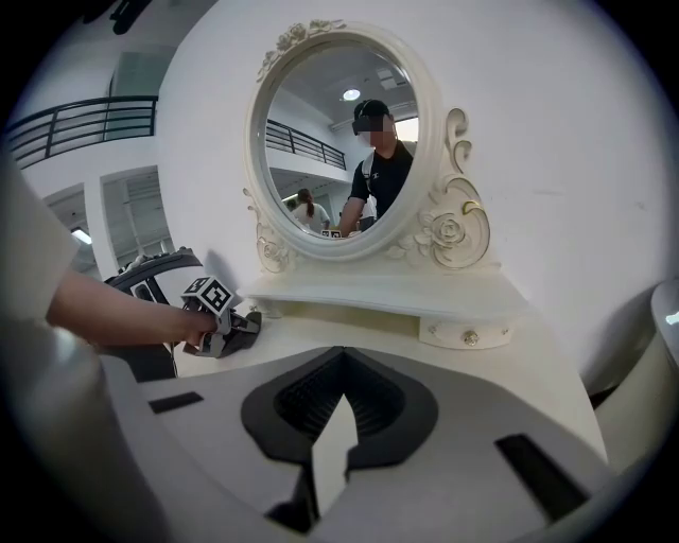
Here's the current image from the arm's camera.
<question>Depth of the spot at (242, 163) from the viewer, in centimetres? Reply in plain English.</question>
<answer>The estimated depth of the spot at (242, 163) from the camera is 45.2 cm.</answer>
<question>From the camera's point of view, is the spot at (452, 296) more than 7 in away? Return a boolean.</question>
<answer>True</answer>
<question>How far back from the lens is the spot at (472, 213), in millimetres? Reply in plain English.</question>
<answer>The z-distance from the camera to the spot at (472, 213) is 241 mm.</answer>
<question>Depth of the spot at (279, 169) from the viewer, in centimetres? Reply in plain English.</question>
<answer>The spot at (279, 169) has a depth from the camera of 298.8 cm.</answer>
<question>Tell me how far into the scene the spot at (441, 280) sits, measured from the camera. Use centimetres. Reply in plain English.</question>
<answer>Measured from the camera, the spot at (441, 280) is 29.5 cm away.</answer>
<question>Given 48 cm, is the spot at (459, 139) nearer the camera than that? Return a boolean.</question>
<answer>True</answer>
